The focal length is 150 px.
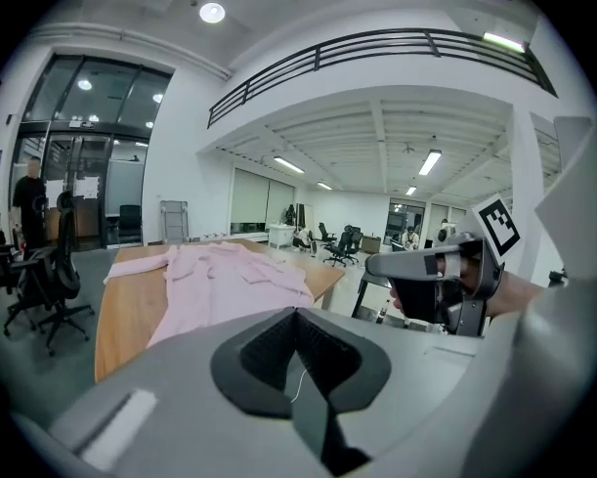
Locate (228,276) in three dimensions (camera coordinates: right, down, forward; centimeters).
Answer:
(-29.0, 15.5, 56.3)

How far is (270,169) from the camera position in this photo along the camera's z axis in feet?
16.853

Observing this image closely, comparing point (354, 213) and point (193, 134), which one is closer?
point (193, 134)

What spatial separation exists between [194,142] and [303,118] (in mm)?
2845

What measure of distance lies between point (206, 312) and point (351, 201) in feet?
22.180

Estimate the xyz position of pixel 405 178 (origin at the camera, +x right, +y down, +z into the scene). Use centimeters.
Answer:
(316.2, -177.4, 365.8)

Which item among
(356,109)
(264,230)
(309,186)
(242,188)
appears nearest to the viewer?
(356,109)

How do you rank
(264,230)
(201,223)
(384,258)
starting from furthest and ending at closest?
(264,230)
(201,223)
(384,258)

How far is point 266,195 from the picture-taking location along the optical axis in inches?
214.43

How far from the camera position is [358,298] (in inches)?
50.69

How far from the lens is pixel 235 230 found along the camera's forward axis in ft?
15.327

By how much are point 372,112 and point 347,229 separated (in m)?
2.825

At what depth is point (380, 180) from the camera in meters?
4.322

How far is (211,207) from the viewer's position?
364.0 cm

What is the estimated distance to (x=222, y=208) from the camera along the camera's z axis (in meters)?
3.933

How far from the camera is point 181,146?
2.564 metres

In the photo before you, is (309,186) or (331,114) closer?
(331,114)

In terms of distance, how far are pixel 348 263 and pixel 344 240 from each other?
3.021 ft

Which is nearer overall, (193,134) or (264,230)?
(193,134)

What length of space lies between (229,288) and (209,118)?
4.608 metres

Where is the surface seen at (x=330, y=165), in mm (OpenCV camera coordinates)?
(956, -2145, 4007)

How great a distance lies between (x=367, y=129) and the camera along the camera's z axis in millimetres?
1928

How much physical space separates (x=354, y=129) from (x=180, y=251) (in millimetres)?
2802
